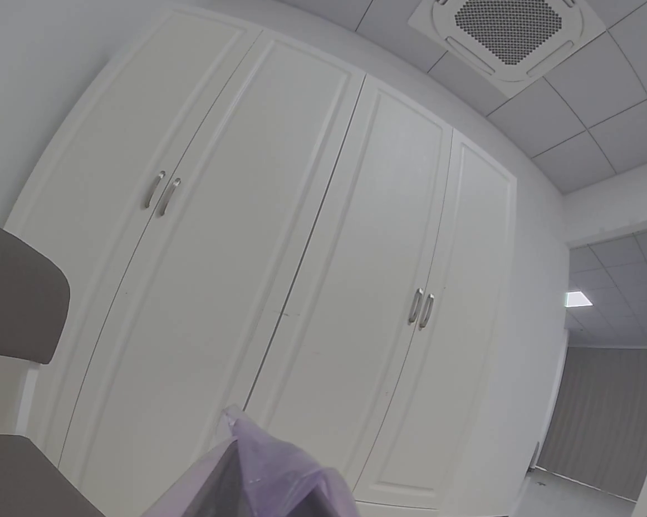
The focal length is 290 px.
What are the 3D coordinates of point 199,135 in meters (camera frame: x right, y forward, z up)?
(-0.326, 0.722, 0.350)

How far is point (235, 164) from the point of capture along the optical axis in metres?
0.742

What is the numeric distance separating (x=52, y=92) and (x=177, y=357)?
3.077 ft

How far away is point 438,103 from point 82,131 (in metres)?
2.211

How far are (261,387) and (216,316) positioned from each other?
21.1cm

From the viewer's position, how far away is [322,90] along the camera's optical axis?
2.966 ft

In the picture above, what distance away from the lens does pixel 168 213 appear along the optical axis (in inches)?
25.65

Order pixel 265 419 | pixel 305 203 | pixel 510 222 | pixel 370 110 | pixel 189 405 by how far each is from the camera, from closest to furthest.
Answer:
pixel 189 405, pixel 265 419, pixel 305 203, pixel 370 110, pixel 510 222

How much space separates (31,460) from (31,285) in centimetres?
32.2

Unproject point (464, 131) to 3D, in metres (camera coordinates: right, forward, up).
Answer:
(1.051, 2.015, 0.933)

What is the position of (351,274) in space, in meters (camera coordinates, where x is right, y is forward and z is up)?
(0.078, 0.803, -0.043)

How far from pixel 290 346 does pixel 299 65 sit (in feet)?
2.962

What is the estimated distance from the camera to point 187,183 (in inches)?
26.93

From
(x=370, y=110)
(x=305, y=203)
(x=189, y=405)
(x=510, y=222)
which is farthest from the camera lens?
(x=510, y=222)

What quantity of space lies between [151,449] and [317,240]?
693mm

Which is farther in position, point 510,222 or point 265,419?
point 510,222

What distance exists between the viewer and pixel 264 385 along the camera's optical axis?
65.7cm

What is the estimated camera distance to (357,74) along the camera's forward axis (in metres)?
0.979

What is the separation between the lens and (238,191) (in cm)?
73.0

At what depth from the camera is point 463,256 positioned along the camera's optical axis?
3.217 feet

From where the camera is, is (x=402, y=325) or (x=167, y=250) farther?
(x=402, y=325)

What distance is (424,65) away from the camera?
1.997 meters

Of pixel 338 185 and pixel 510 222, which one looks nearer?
pixel 338 185
